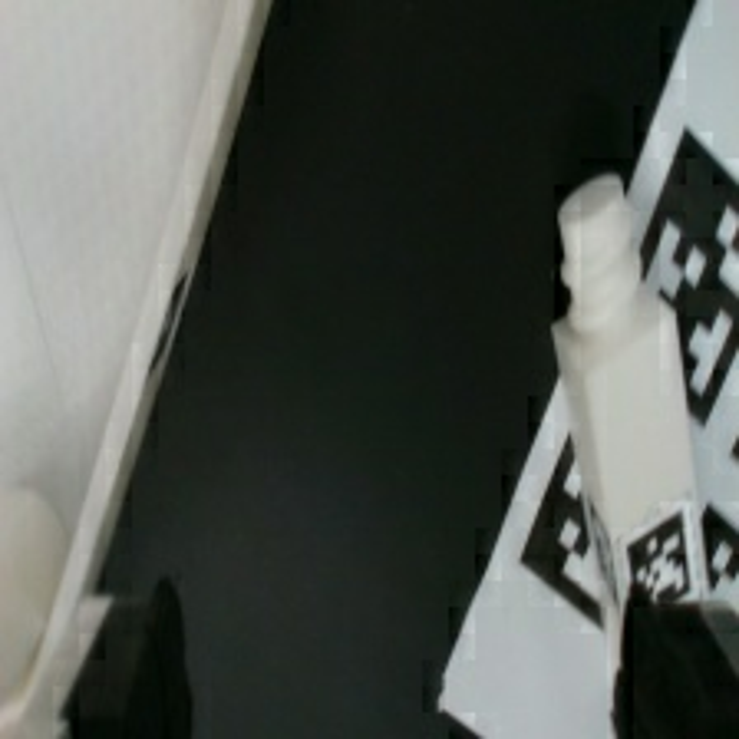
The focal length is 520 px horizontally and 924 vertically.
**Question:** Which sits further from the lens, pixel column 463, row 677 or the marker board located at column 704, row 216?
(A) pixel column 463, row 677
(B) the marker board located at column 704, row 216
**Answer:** (A) pixel column 463, row 677

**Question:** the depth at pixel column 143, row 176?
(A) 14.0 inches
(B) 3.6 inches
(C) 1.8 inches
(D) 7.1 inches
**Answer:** (D) 7.1 inches

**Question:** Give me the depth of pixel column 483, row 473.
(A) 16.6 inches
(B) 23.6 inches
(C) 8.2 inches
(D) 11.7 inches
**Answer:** (C) 8.2 inches

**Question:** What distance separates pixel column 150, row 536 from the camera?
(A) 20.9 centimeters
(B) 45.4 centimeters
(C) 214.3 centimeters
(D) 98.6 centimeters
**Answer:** (A) 20.9 centimeters

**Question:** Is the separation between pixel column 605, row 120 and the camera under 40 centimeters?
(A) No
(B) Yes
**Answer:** (B) Yes

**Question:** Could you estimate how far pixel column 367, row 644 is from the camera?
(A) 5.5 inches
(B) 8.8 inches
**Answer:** (B) 8.8 inches

